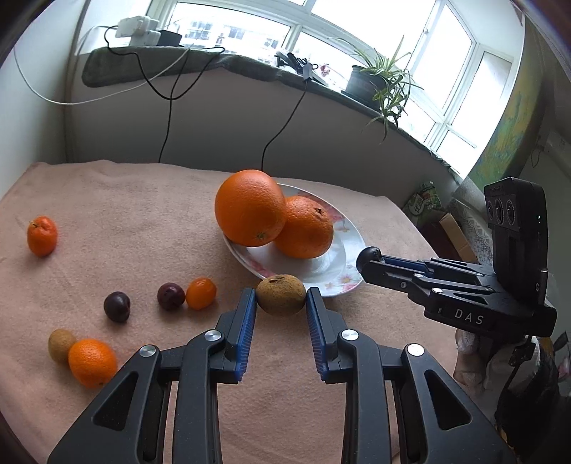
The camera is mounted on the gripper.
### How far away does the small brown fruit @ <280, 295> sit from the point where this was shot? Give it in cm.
11.2 cm.

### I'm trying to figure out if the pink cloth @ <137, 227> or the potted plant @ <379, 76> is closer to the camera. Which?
The pink cloth.

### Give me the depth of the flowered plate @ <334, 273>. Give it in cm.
24.1 cm.

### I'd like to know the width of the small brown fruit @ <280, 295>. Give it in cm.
2.7 cm.

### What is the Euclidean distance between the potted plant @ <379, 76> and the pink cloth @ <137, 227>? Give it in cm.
61.6 cm.

